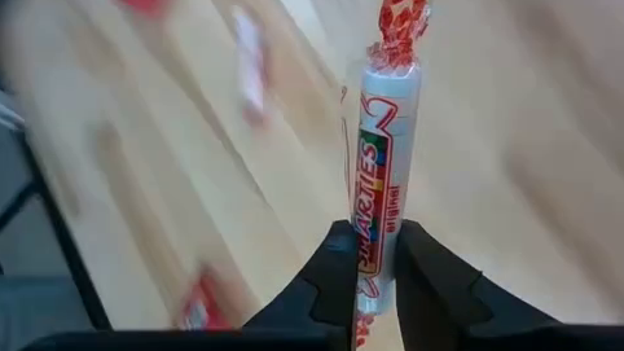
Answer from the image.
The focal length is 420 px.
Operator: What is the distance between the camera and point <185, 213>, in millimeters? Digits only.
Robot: 320
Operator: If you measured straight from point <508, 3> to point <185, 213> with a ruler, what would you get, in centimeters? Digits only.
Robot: 25.3
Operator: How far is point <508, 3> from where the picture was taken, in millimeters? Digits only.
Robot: 215
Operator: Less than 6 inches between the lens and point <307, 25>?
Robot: no
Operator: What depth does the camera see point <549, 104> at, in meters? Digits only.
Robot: 0.204
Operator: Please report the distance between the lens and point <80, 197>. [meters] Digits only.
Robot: 0.379
